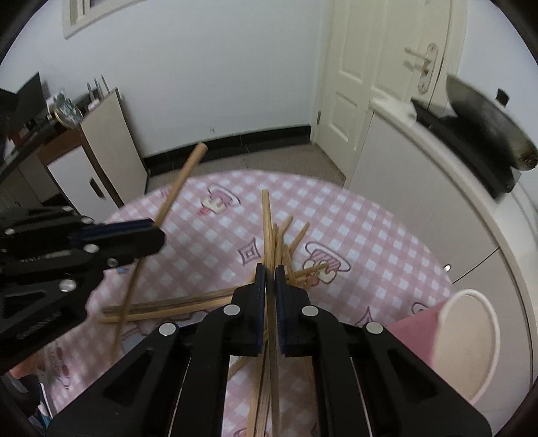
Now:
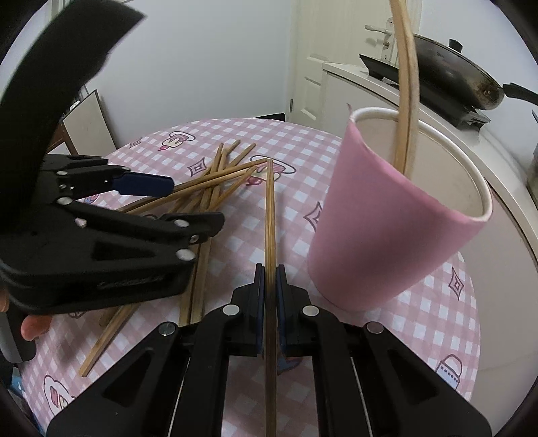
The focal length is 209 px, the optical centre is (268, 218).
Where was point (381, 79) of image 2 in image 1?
[427, 127]
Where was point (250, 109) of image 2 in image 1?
[275, 119]
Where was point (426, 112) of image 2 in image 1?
[471, 182]
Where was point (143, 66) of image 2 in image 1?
[166, 68]
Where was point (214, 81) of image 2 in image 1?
[240, 89]
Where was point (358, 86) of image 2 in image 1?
[404, 136]
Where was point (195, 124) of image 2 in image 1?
[236, 177]
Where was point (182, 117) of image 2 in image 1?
[205, 123]
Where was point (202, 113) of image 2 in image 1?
[226, 120]
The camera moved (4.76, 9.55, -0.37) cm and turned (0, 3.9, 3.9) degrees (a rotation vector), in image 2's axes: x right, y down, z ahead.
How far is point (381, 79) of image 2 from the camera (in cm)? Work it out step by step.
Match in image 1: (427, 127)
Lens distortion: too large to triangulate
Depth by eye ≈ 34.6 cm
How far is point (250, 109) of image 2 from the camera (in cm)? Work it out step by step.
Match in image 1: (275, 119)
Lens distortion: too large to triangulate
Depth by eye ≈ 147.7 cm
